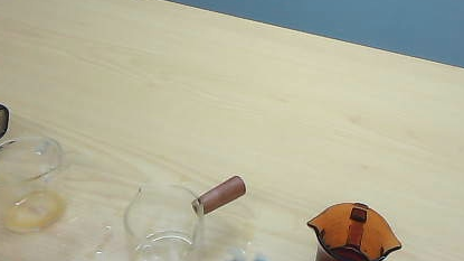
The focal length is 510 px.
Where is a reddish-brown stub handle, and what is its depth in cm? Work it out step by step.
Position in the image: (226, 192)
Edges: (202, 204), (244, 182)
Span in pixels = √((244 - 202)² + (204 - 182)²) = 47 px
Actual span ≈ 4.1 cm
Depth = focal length · actual span / span in pixels = 510 · 4.1 / 47 = 44.5 cm
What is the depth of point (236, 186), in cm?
44.1
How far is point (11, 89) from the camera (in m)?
0.604
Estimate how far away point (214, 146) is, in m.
0.549
